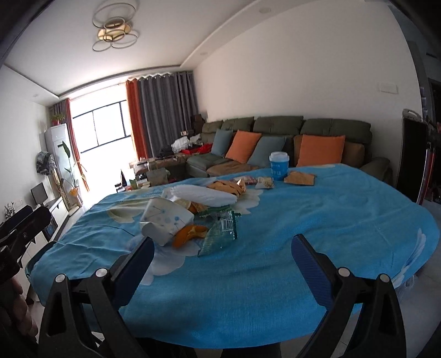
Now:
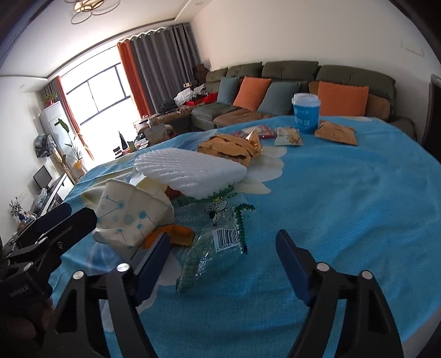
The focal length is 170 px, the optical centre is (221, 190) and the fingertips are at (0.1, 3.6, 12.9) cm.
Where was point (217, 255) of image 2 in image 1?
[222, 234]
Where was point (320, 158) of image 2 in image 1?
[284, 195]
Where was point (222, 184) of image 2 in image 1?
[225, 203]
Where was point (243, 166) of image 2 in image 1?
[235, 195]
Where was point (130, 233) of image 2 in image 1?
[169, 227]
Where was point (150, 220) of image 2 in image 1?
[182, 221]
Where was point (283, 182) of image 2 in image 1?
[259, 208]
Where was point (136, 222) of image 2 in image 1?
[172, 222]
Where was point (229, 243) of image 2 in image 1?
[228, 228]
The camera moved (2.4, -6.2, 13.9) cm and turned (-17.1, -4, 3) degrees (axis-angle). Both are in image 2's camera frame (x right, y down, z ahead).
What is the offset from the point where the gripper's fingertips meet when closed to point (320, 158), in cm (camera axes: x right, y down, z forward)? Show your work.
In image 1: (284, 195)
Lens distortion: too large to triangulate
Depth by eye ≈ 22.3 cm
Right of the camera ≈ 15.1 cm
Down from the camera ≈ -4.9 cm
From the fingertips = (right, down, depth) - fingertips = (15.1, -4.9, 22.3) - (0.1, 3.6, 12.9) = (15.0, -8.5, 9.4) cm
Is that point where the fingertips would close? no
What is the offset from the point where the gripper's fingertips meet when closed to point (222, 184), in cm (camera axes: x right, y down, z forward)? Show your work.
In image 1: (225, 203)
Lens distortion: small
Without the rotation = (225, 203) rotated by (17.1, 4, -3) degrees = (237, 151)
Parallax in y = 151 - 184 = -33 px
Pixels from centre = 151 - 190 = -39 px
Depth = (focal length · move down - pixels from centre · move ahead) / parallax = (170 · (-6.2) - (-39) · 13.9) / (-33) = (-1054 - (-542.1)) / (-33) = -511.9 / (-33) = 15.5 cm
Right of the camera = (x - centre x) · depth / focal length = (222 - 221) · 15.5 / 170 = 0.1 cm
Down from the camera = (y - centre y) · depth / focal length = (184 - 190) · 15.5 / 170 = -0.5 cm
From the fingertips = (right, down, depth) - fingertips = (0.1, -0.5, 15.5) - (0.1, 3.6, 12.9) = (0.0, -4.1, 2.6) cm
Is that point where the fingertips would close? no
